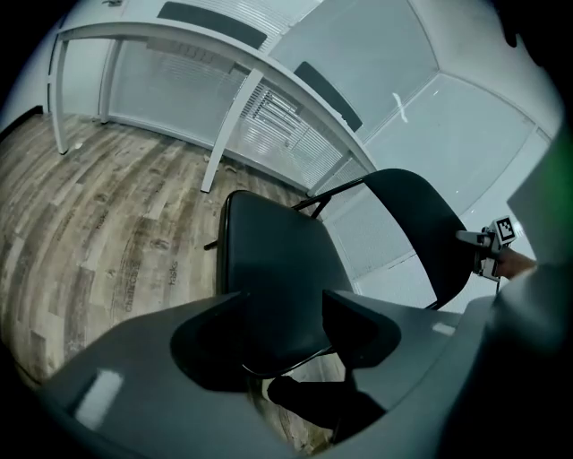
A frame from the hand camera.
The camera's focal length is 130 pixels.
From the camera's viewpoint, the closer of the point at 324,341 and the point at 325,250 is the point at 324,341.
The point at 372,254 lies at roughly 101.2 cm from the camera.
Weighing the point at 355,152 against the point at 236,112 for camera distance, the nearer is the point at 236,112.
The camera sees the point at 344,138 at a depth of 61.7 cm.
The estimated distance from the point at 355,152 to the point at 325,250 is 66.8 cm.
